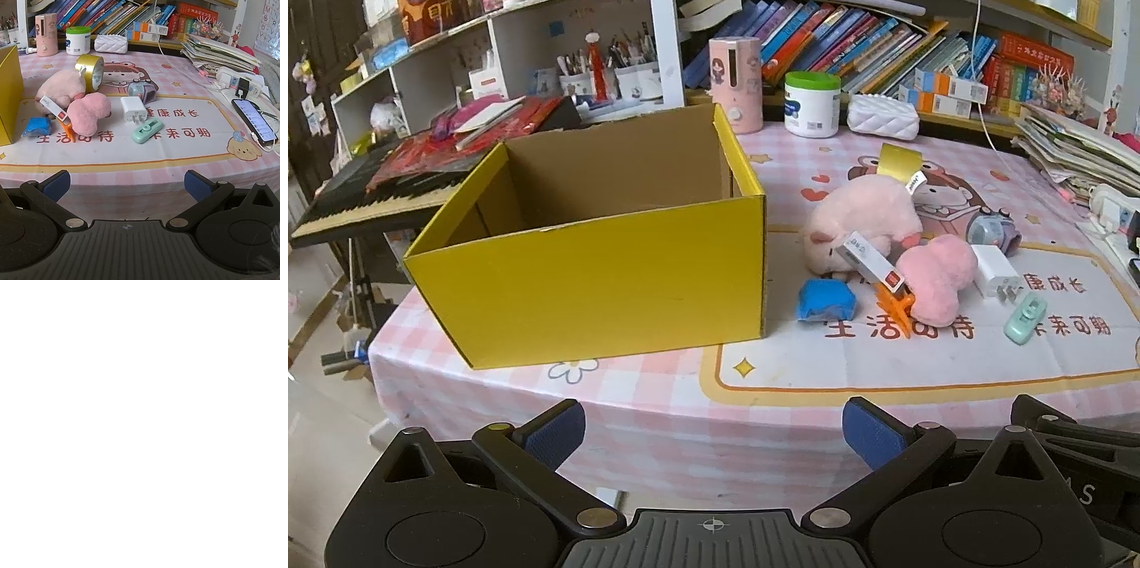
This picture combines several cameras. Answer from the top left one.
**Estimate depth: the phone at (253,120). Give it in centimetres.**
35.8 centimetres

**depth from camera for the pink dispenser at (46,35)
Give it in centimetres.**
51.7 centimetres

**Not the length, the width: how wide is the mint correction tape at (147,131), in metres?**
0.027 metres

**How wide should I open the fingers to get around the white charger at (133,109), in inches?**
1.7 inches

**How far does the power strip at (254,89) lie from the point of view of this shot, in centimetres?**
46.7 centimetres

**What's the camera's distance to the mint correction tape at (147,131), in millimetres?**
300 millimetres

